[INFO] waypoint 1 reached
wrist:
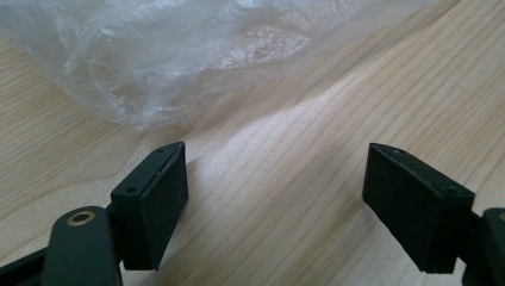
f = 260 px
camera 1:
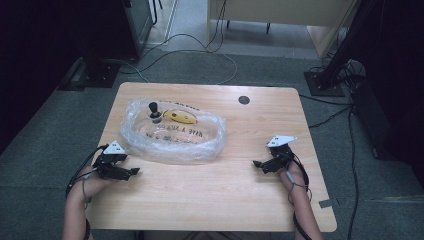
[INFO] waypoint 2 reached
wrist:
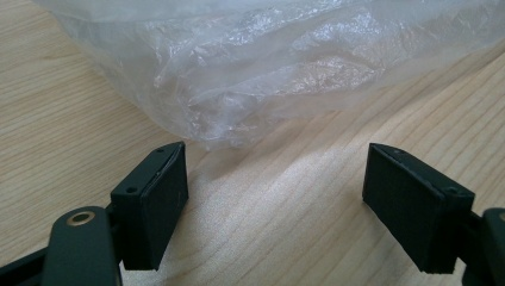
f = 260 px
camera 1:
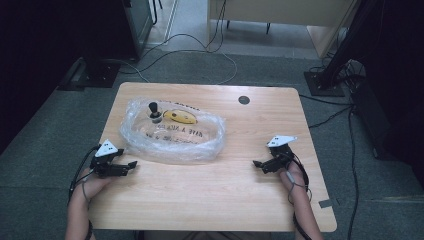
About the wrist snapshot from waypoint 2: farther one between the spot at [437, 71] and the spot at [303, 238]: The spot at [437, 71]
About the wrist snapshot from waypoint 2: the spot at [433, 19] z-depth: 4.6 in
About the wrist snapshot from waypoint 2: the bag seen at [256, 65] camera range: 3.7 in
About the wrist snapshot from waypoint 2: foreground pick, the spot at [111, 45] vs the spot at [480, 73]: The spot at [111, 45]
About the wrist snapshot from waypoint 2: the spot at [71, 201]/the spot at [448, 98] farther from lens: The spot at [448, 98]
